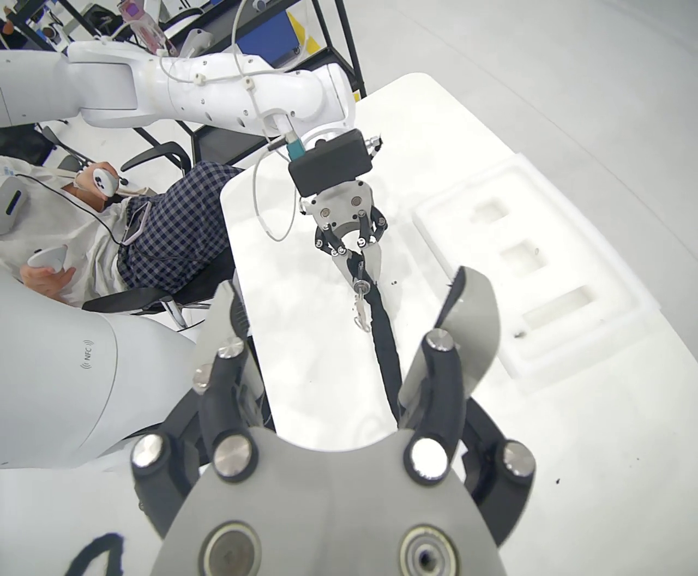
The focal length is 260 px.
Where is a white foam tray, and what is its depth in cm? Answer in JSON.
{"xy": [565, 291], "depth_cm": 35.0}
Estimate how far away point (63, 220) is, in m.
0.61
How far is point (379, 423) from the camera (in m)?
0.40
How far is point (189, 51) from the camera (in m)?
0.73
